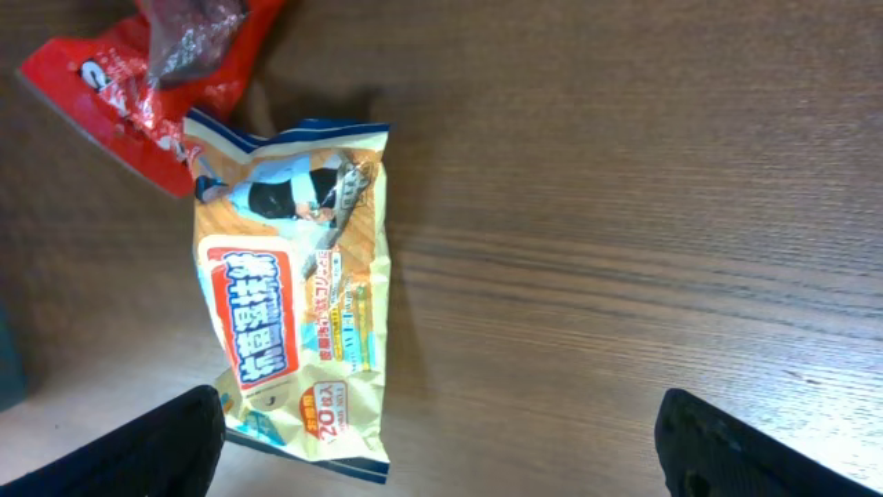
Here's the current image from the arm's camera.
<question>If the camera turned away from the yellow packet seen at (290, 236) by mistake, from which edge of the view would the yellow packet seen at (290, 236) leave, left or right?
1: left
2: right</question>
<answer>1: left</answer>
<question>False or true: from the camera, it is false that the yellow packet seen at (290, 236) is right of the red snack packet seen at (124, 80)?
1: false
2: true</question>
<answer>1: false</answer>
